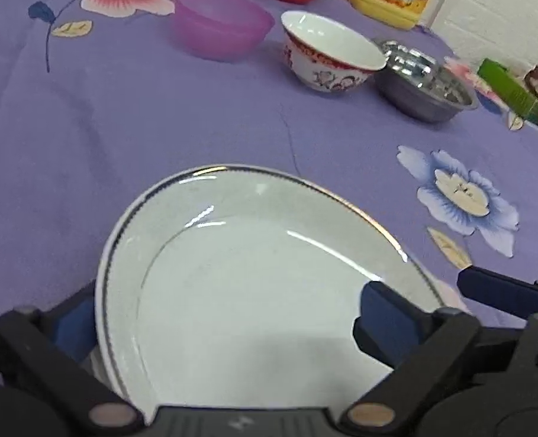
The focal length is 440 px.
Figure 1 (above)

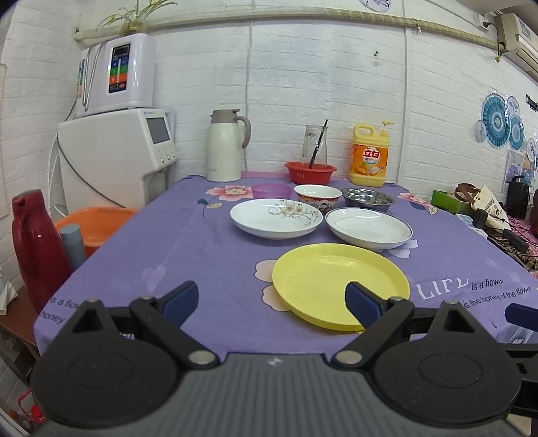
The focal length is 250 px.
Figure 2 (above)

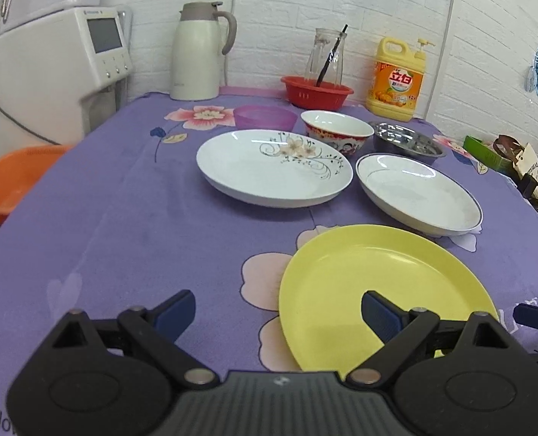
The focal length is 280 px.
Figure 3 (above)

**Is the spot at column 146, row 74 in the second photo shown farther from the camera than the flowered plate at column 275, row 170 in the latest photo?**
Yes

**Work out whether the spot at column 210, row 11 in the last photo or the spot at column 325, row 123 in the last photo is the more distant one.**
The spot at column 210, row 11 in the last photo

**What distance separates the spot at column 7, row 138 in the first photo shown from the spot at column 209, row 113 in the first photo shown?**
~151 millimetres

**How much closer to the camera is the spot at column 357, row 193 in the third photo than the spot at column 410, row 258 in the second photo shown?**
60 millimetres

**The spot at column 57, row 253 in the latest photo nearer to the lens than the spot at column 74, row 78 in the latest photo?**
Yes

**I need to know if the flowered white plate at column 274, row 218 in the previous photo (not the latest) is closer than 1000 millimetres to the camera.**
Yes

